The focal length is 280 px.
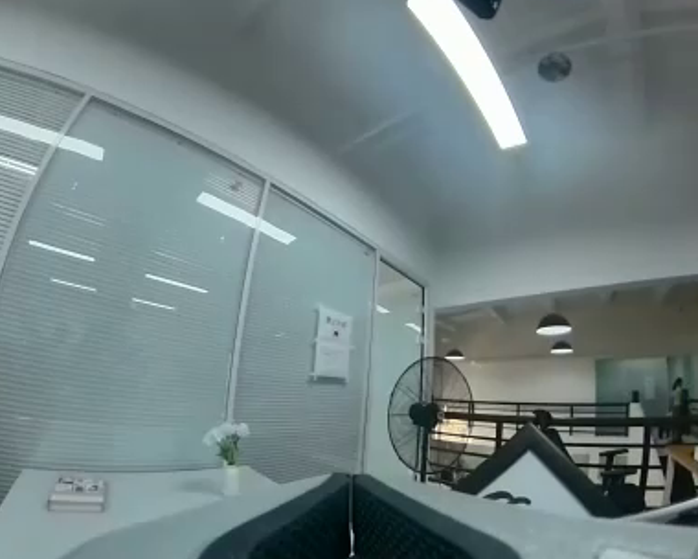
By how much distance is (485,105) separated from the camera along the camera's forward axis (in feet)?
5.257

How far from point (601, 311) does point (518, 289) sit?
4751mm

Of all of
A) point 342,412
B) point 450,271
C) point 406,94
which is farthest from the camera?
point 450,271

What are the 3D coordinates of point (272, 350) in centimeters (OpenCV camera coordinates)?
(-42.6, 38.3, 147.0)

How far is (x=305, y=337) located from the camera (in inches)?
65.41

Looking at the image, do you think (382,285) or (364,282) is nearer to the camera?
(364,282)

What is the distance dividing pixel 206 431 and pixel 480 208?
3235mm

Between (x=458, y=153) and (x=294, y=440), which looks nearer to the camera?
(x=294, y=440)

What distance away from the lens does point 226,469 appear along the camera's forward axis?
2.633 feet

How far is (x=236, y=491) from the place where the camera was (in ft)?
2.547

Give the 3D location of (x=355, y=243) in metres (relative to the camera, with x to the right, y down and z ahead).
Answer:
(0.051, -0.286, 2.230)

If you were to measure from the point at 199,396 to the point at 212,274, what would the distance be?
1.942 feet

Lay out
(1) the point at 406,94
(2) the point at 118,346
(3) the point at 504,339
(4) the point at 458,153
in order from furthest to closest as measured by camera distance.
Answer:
1. (3) the point at 504,339
2. (4) the point at 458,153
3. (1) the point at 406,94
4. (2) the point at 118,346

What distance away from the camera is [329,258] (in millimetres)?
1976

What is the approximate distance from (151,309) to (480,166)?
2805 mm

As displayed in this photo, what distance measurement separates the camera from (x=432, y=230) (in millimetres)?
3433

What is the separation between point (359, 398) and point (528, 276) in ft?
6.735

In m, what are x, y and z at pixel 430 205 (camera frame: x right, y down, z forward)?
(0.908, -0.856, 3.104)

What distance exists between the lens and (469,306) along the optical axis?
9.326 feet

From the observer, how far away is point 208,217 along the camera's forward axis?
4.483 feet

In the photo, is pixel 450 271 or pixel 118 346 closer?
pixel 118 346

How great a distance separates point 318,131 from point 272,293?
142.5 cm

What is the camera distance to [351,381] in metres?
1.866
